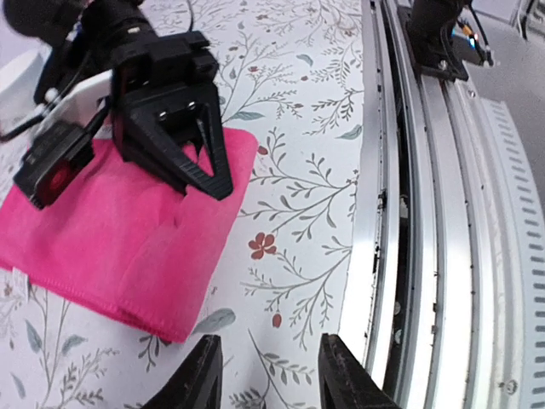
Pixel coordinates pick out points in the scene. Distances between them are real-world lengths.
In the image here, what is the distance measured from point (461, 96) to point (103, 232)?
350 millimetres

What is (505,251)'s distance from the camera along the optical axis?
0.162 m

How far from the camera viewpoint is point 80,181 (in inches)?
7.92

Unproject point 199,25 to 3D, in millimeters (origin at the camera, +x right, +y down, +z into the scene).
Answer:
(-103, -257, 365)

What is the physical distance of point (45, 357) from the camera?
14.8 centimetres

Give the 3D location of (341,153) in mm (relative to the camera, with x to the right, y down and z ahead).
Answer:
(56, -36, 220)

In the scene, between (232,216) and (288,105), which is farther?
(288,105)

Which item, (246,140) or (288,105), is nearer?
(246,140)

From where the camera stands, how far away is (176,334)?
135 millimetres

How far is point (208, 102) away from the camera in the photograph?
179 millimetres

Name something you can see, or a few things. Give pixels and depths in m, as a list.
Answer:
- pink towel (111, 239): 0.173 m

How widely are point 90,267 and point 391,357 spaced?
20.4 centimetres

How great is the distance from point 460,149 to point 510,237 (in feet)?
0.288

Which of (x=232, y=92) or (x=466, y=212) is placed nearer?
(x=466, y=212)

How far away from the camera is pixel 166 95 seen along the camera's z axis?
0.165 metres

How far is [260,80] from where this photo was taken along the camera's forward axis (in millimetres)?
275

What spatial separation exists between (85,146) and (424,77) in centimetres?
32.0

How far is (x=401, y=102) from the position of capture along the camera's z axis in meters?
0.257
